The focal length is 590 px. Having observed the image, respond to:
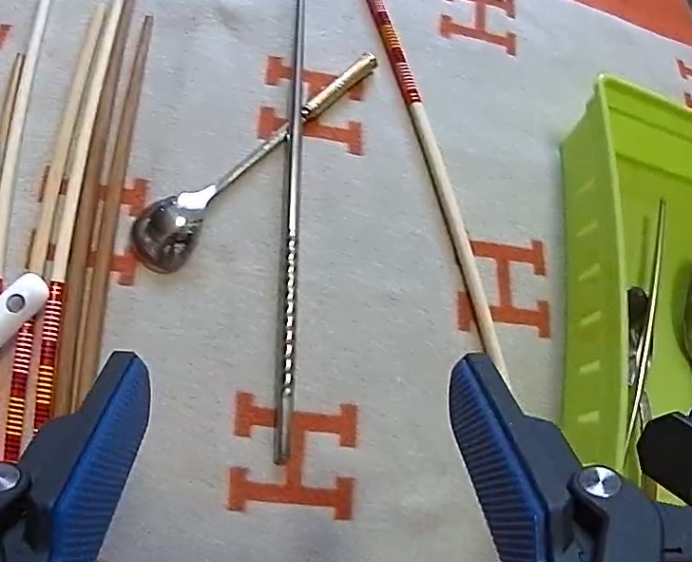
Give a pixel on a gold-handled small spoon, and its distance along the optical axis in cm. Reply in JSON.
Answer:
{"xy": [200, 204], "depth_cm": 22.2}

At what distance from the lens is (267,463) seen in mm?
206

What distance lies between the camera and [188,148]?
0.759 ft

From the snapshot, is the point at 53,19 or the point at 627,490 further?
the point at 53,19

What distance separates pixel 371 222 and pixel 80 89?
0.14 metres

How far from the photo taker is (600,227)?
0.750ft

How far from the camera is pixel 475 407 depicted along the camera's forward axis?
0.11m

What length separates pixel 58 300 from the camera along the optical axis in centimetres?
19.8

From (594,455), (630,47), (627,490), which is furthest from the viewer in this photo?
(630,47)

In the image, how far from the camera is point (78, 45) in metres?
0.23

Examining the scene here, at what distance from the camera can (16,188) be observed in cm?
20.9

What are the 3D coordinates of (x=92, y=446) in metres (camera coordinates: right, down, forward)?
(-0.041, 0.028, 0.087)

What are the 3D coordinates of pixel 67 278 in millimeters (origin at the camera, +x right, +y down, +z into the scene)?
(-104, 1, 202)

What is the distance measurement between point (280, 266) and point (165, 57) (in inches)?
4.35

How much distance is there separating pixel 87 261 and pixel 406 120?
153 millimetres

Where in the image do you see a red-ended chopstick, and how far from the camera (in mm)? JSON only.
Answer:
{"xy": [428, 152], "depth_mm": 254}

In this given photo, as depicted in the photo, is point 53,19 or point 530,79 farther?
point 530,79

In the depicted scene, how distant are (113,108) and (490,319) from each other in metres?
0.18

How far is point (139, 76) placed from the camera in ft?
0.76

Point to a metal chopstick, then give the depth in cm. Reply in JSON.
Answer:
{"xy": [292, 219], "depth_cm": 23.0}
